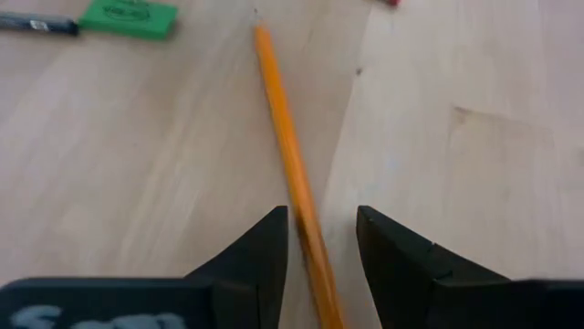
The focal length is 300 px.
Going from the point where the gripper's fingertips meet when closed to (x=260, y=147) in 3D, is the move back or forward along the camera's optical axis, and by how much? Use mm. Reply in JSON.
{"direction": "forward", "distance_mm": 26}

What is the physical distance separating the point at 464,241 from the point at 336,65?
0.104 m

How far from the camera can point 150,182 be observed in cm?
12.6

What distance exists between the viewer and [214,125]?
13.9 cm

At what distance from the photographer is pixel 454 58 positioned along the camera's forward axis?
0.535 ft

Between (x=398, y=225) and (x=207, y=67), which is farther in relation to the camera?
(x=207, y=67)

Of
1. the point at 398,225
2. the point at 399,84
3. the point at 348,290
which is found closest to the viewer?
the point at 398,225

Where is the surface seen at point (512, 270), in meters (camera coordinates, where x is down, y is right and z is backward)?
(0.041, 0.086, -0.115)

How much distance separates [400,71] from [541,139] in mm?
75

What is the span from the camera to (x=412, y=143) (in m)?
0.139

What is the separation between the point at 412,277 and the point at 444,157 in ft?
0.287

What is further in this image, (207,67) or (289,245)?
(207,67)

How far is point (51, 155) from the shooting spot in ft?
0.427

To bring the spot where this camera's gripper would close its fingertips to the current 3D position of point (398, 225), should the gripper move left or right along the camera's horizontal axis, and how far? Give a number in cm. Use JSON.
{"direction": "right", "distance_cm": 2.0}

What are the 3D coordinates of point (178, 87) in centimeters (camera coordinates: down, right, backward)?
(-3.9, -5.8, -14.8)

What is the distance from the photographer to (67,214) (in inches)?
4.70

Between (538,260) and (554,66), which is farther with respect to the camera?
(554,66)

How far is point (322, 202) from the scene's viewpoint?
0.409ft

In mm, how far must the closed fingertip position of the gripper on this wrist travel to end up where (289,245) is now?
19

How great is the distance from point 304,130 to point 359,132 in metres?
0.026

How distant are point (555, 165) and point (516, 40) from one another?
8.1 centimetres

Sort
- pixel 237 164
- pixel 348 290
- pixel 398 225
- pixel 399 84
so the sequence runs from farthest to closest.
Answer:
1. pixel 399 84
2. pixel 237 164
3. pixel 348 290
4. pixel 398 225

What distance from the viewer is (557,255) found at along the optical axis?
118 millimetres

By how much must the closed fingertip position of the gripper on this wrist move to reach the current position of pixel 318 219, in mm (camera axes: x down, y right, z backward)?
(4, 0, -12)

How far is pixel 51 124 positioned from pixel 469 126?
200 millimetres

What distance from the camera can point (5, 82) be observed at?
14.6cm

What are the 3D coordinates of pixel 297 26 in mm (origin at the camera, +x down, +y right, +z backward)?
(-80, 2, -170)
